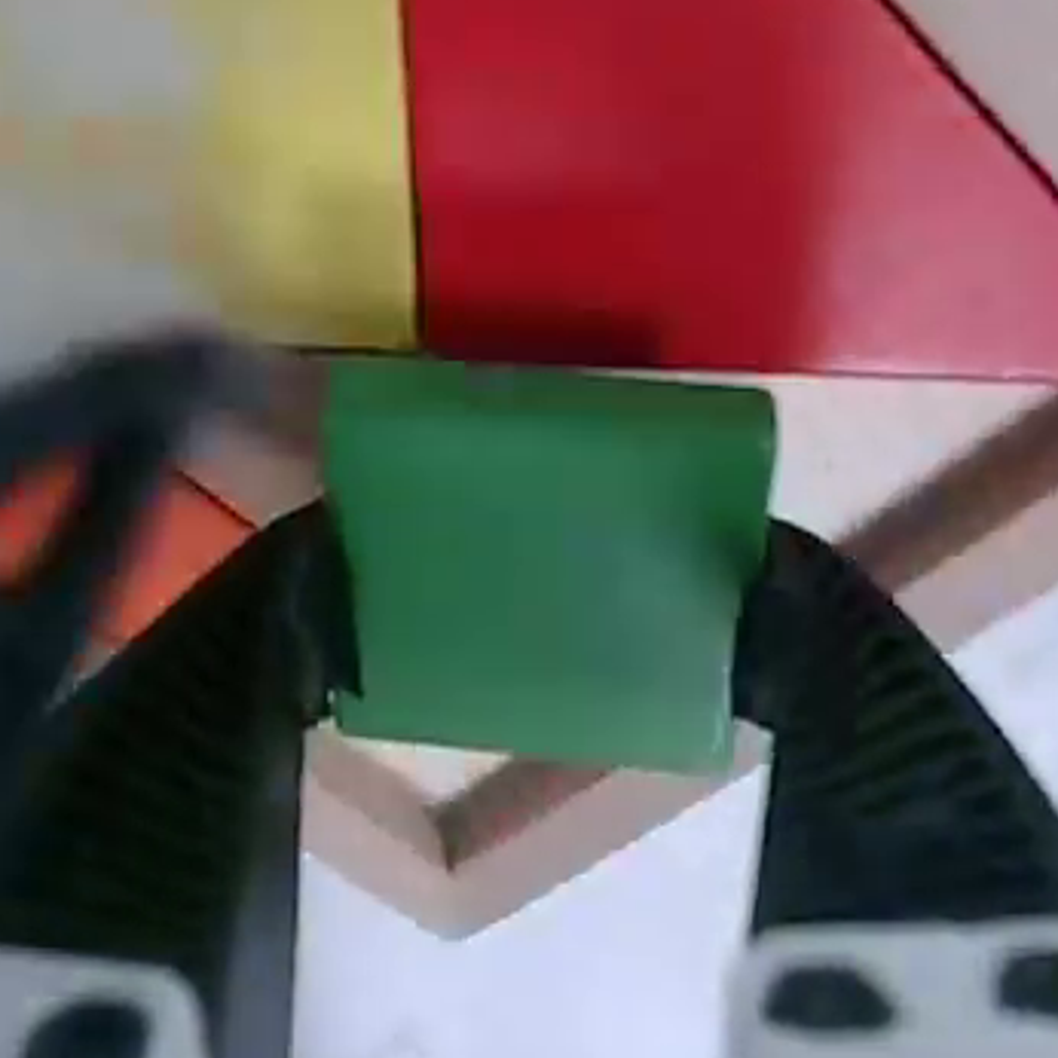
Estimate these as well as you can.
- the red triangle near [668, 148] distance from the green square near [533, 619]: 40mm
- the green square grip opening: 34mm
